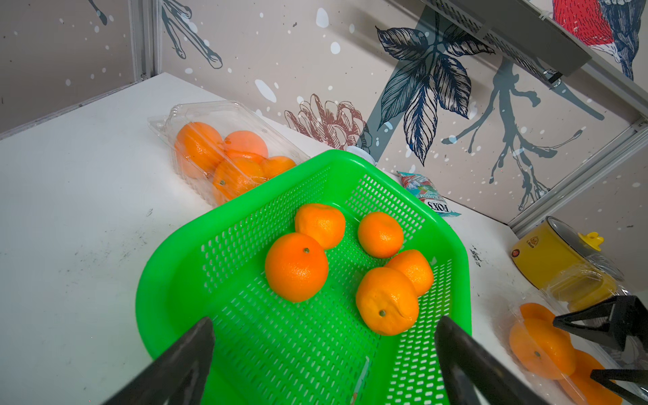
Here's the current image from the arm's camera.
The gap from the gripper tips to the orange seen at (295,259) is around 0.161 m.
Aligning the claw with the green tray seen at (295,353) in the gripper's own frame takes 0.029 m to the left and 0.161 m down.
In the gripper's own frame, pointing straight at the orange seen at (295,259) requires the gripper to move down.
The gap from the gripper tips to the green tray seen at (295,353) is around 0.185 m.
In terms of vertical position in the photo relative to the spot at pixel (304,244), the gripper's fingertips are further down.
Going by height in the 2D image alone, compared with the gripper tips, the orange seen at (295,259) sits higher.
